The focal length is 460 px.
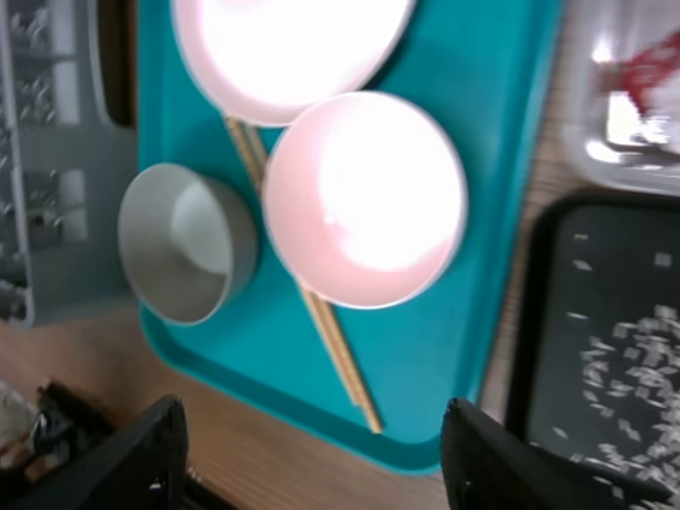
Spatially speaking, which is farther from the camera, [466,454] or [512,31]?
[512,31]

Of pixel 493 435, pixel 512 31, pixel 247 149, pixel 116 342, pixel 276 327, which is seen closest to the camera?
pixel 493 435

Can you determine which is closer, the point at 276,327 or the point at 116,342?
the point at 276,327

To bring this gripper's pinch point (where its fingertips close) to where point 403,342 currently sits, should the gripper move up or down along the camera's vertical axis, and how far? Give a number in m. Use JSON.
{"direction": "down", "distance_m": 0.023}

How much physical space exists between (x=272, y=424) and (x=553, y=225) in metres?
0.265

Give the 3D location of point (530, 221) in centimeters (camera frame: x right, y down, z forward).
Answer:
(10.3, -1.8, 25.6)

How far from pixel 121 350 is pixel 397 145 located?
0.366m

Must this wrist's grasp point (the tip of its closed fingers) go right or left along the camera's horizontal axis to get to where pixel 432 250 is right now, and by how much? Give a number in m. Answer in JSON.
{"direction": "right", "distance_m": 0.060}

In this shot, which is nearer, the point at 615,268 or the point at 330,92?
the point at 615,268

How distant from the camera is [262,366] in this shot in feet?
1.224

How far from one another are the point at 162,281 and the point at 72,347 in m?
0.237

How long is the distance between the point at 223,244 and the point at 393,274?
5.96 inches

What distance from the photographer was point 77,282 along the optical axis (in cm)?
37.5

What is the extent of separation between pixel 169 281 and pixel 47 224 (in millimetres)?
105

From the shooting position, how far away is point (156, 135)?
38.0 cm

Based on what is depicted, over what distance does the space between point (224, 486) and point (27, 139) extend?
0.343 m

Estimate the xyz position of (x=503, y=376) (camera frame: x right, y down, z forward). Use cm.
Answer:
(9.7, 7.2, 28.0)

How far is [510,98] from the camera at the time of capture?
0.832 ft

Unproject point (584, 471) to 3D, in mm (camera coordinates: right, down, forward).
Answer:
(139, 123, 270)

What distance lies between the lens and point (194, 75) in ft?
1.062

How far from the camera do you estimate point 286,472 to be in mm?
384

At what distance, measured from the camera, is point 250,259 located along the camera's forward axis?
336mm

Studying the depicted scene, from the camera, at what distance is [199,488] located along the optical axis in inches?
17.29

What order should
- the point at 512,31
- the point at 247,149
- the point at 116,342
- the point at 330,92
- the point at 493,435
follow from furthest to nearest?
the point at 116,342, the point at 247,149, the point at 330,92, the point at 512,31, the point at 493,435

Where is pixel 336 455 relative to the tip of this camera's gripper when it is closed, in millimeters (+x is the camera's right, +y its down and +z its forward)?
(3, 121, 262)

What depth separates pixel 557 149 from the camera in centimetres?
24.4

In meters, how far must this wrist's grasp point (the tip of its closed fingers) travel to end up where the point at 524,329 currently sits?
0.204
